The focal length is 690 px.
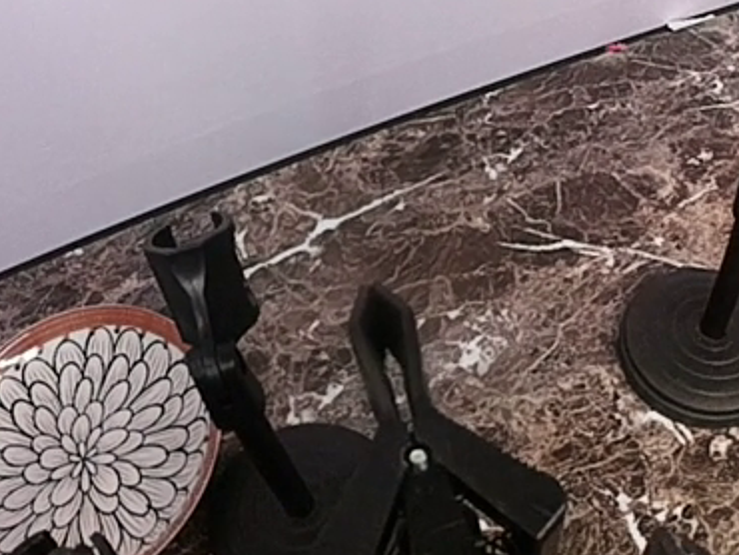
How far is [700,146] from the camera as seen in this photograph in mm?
509

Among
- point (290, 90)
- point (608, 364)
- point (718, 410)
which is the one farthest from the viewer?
point (290, 90)

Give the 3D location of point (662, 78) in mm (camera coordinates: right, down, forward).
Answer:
(272, -179, 575)

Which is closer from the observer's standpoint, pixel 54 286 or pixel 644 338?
pixel 644 338

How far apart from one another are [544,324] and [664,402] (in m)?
0.094

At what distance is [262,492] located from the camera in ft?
1.179

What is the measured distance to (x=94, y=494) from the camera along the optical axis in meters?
0.380

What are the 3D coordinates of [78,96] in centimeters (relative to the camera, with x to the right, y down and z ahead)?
(-22.9, -13.9, 49.2)

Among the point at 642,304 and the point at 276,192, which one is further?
the point at 276,192

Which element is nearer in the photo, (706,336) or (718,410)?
(718,410)

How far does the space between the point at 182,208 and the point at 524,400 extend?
0.324 metres

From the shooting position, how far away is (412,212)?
510 millimetres

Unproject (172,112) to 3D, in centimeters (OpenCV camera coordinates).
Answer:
(-16.1, -13.3, 53.3)

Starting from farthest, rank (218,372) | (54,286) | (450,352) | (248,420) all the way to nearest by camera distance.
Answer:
(54,286)
(450,352)
(248,420)
(218,372)

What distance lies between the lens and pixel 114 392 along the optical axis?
429 mm

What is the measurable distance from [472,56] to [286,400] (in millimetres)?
364

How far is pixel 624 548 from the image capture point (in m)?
0.323

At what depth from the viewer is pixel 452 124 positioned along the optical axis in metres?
0.573

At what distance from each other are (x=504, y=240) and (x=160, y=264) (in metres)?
0.286

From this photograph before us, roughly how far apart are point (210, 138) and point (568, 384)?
0.354 meters

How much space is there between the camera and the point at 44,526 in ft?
1.212

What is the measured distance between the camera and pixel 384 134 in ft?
1.892

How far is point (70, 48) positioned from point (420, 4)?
0.290 meters
